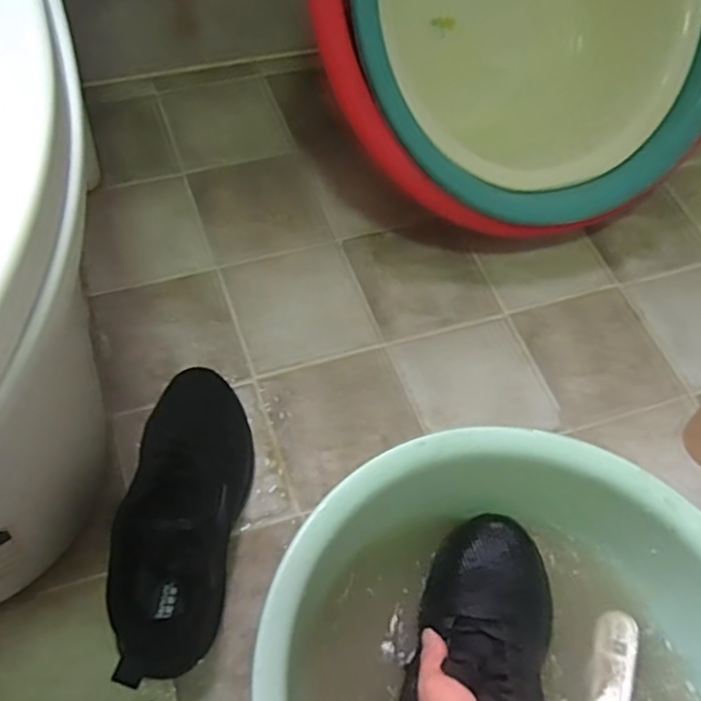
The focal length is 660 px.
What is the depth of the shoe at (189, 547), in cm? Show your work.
Edge pixels: (208, 368), (136, 688)
Physical span across the view ~ 29.3 cm
Span in pixels = sqrt((208 - 136)**2 + (688 - 368)**2) = 328 px
Distance = focal length * physical span / span in pixels = 660 * 29.3 / 328 = 59.0 cm
